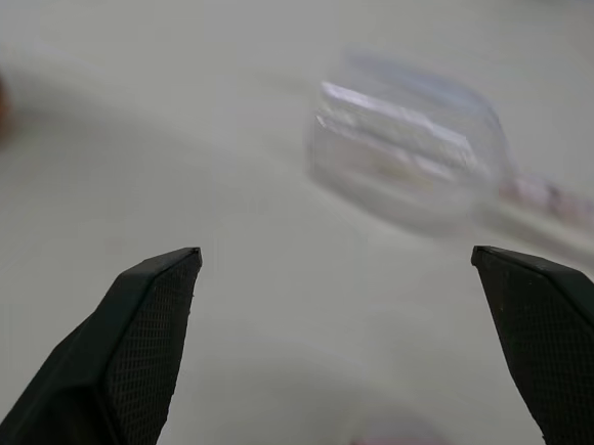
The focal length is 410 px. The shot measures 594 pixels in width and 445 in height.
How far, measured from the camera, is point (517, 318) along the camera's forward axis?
82mm

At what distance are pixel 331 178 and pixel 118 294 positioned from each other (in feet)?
0.559

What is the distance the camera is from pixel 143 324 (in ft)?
0.222

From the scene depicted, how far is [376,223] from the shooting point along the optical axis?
21.3 centimetres

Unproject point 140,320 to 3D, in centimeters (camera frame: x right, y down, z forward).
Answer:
(-2.6, 1.6, 6.6)

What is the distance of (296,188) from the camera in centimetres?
22.0

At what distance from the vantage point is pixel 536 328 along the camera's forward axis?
0.248ft

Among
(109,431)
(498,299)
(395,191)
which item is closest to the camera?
(109,431)

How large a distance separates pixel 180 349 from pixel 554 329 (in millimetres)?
72

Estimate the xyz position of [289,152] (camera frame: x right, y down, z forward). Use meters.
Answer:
(-0.004, -0.040, 0.234)

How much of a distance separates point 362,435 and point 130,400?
92mm

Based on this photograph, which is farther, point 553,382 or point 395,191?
point 395,191

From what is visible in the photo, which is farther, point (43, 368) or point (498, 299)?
point (498, 299)

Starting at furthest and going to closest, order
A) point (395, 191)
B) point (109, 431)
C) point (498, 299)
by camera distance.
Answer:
point (395, 191) > point (498, 299) > point (109, 431)

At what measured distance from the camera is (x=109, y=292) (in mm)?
71

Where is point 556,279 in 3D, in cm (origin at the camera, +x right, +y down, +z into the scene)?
(4.7, 1.0, 7.2)

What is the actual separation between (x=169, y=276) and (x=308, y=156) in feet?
0.542

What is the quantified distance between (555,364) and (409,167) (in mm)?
181

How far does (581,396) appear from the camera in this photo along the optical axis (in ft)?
0.210

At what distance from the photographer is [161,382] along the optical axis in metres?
0.074

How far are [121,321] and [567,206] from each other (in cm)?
25.3

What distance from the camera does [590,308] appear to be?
0.065 metres
